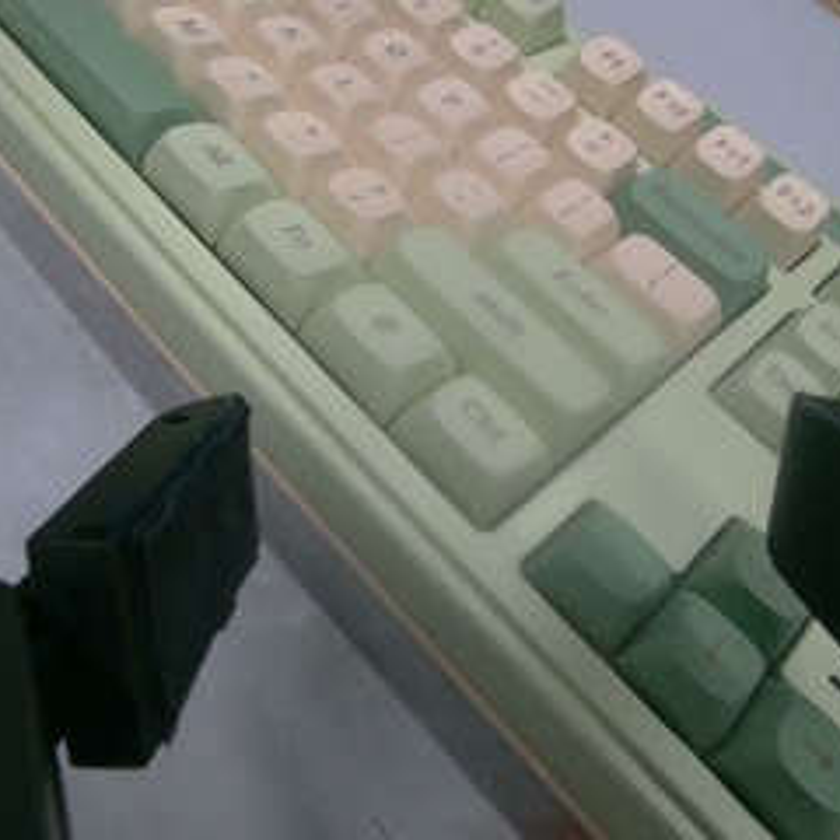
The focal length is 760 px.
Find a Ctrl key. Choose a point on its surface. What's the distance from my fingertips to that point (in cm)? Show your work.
Where the fingertips would meet: at (513, 464), depth ≈ 11.2 cm
Ctrl key: at (474, 446), depth ≈ 11.9 cm
Forward = object depth - fingertip depth = 11.9 - 11.2 = 0.7 cm
Right of the fingertips ≈ -0.6 cm
Down from the fingertips ≈ -0.2 cm
Distance = √(forward² + right² + down²) = √(0.7² + (-0.6)² + (-0.2)²) = 0.9 cm
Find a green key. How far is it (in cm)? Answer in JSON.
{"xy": [106, 75], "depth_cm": 14.4}
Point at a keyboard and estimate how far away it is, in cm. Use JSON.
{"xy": [435, 229], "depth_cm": 14.3}
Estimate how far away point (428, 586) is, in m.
0.12
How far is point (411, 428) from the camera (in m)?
0.12
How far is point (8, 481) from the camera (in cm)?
12.3
